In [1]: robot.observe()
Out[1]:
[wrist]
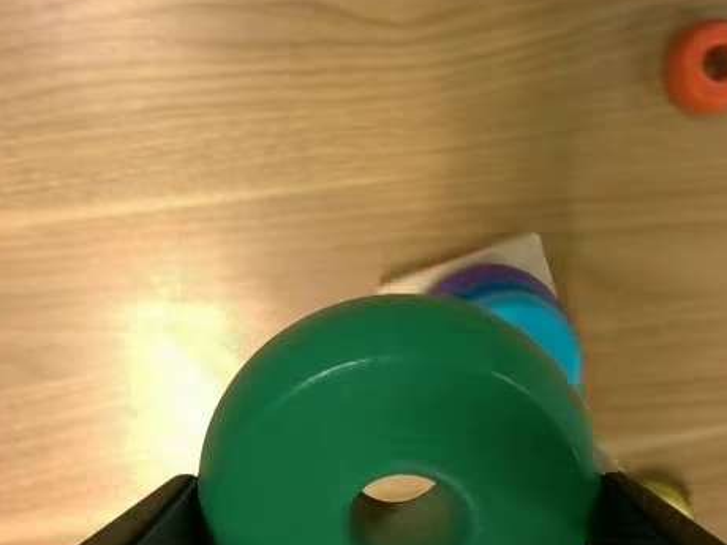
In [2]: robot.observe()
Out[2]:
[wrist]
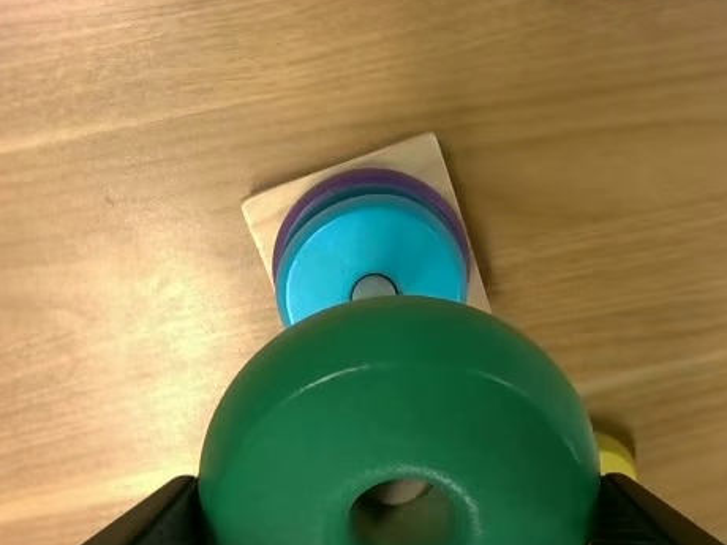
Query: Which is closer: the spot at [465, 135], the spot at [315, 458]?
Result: the spot at [315, 458]
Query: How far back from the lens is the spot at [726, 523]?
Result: 315 mm
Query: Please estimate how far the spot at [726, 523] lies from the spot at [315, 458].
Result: 330 mm
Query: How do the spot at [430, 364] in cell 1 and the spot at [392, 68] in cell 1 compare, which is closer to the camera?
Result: the spot at [430, 364] in cell 1
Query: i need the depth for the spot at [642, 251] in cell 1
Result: 320 mm
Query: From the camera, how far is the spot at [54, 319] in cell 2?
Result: 280 mm
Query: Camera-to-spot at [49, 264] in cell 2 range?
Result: 275 mm
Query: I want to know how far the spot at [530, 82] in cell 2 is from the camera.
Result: 265 mm
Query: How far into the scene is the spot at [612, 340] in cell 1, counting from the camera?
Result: 327 mm
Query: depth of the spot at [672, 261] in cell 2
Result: 283 mm
